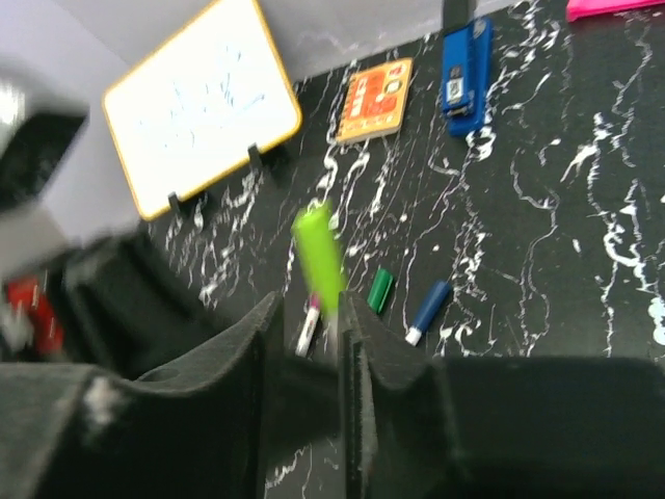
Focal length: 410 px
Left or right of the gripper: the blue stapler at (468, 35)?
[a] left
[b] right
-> [b] right
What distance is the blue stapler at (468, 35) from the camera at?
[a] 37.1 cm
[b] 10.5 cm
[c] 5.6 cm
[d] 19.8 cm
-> [a] 37.1 cm
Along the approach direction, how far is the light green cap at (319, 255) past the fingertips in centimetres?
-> 1.0 cm
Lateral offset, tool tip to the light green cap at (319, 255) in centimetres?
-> 0.3 cm to the right
